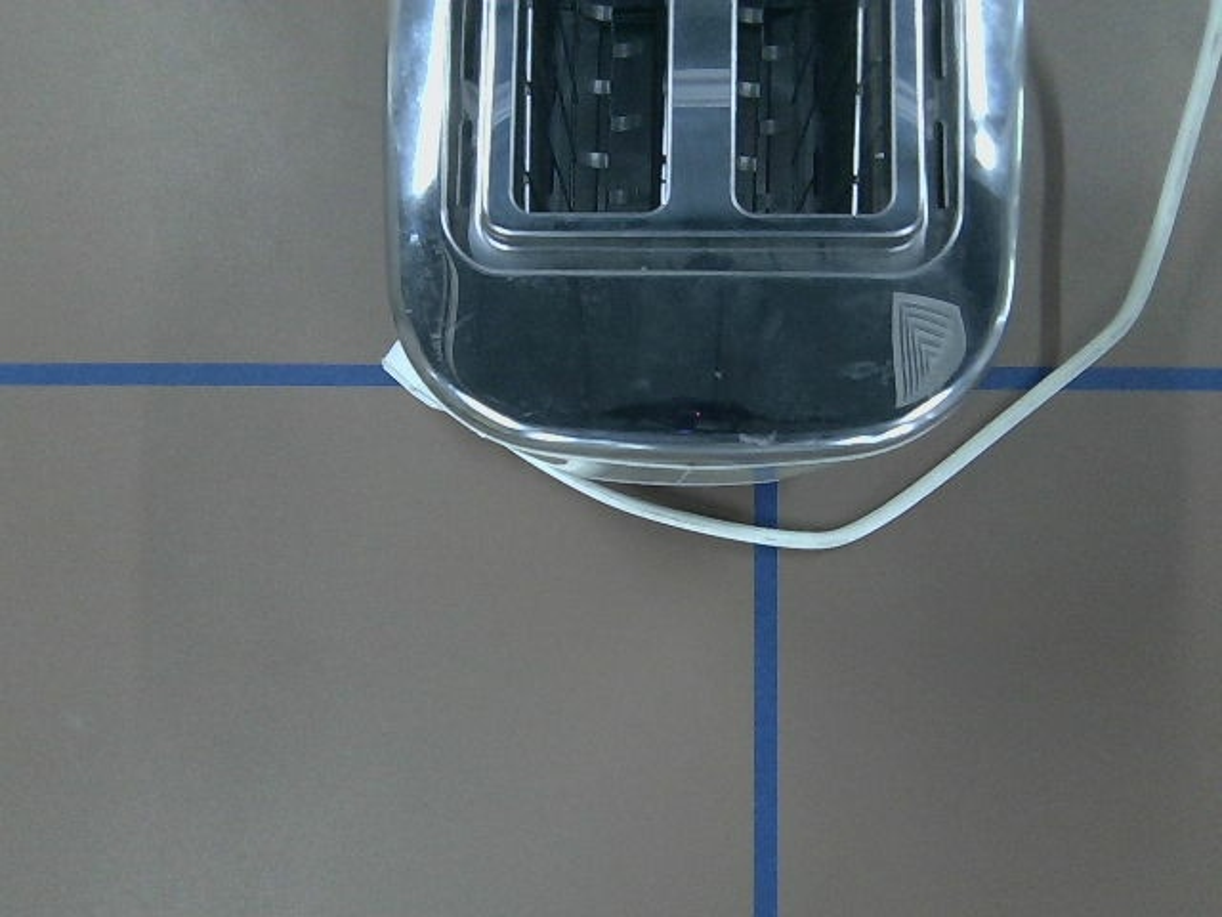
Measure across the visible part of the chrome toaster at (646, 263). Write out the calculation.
True size ~ 14.9 cm
Edges: (390, 263), (1016, 263)
Size in the image = 1016 - 390 = 626 px
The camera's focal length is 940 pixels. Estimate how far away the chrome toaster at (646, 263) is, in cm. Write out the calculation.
Depth = focal length * true size / size in the image = 940 * 14.9 / 626 = 22.4 cm
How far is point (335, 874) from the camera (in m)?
0.390
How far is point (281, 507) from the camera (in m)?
0.404
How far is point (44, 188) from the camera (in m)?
0.420
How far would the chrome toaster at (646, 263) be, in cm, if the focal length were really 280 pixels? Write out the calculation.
Depth = focal length * true size / size in the image = 280 * 14.9 / 626 = 6.7 cm
